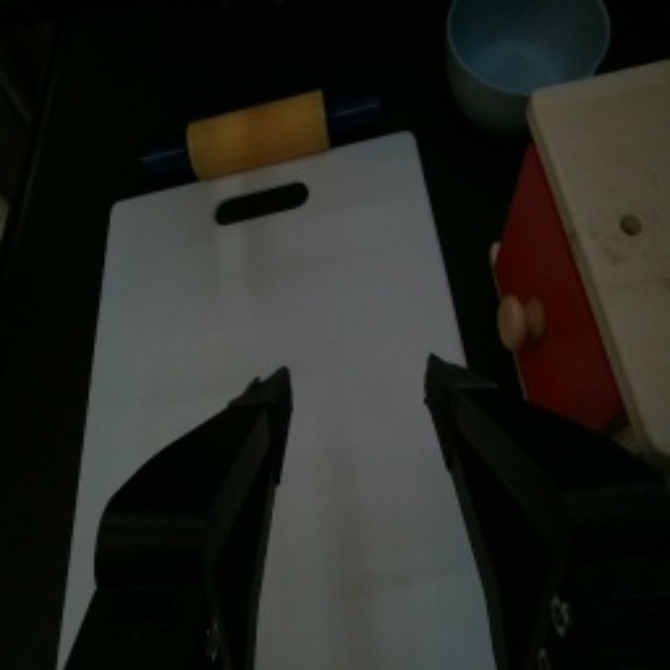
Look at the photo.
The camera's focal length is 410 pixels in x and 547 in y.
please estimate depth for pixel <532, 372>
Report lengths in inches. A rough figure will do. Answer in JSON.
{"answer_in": 9}

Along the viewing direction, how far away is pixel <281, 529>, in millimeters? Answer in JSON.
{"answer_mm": 246}

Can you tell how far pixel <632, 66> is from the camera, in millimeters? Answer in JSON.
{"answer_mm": 341}

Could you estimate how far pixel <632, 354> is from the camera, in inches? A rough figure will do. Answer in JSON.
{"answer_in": 6}

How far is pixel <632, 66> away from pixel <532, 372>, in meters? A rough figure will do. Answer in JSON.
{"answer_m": 0.25}

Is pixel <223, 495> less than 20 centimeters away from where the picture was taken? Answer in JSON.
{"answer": true}

